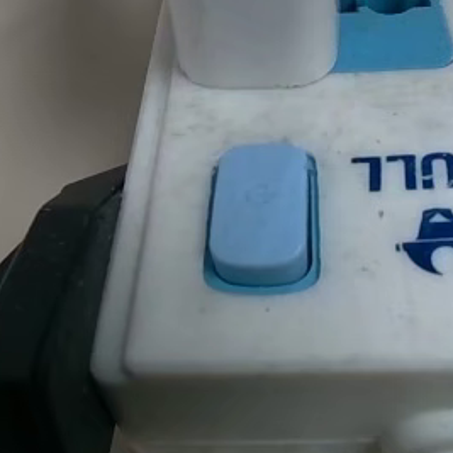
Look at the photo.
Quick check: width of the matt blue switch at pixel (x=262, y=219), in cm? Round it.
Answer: The matt blue switch at pixel (x=262, y=219): about 1 cm.
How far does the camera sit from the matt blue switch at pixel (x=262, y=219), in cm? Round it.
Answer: About 7 cm from the camera.
